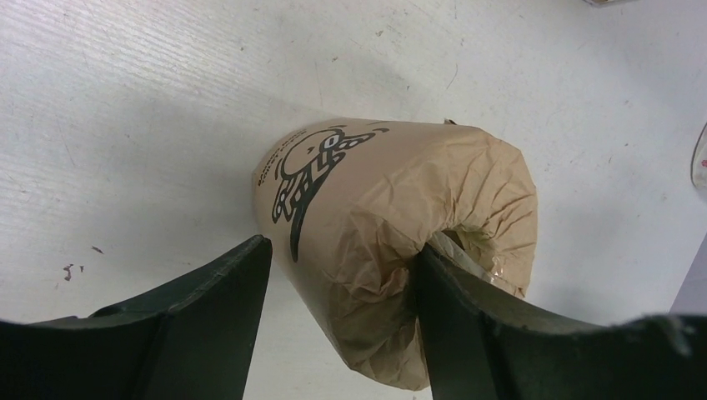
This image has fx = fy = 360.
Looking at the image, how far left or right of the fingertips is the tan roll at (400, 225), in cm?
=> 2.1 right
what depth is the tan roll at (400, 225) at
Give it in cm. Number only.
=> 11.3
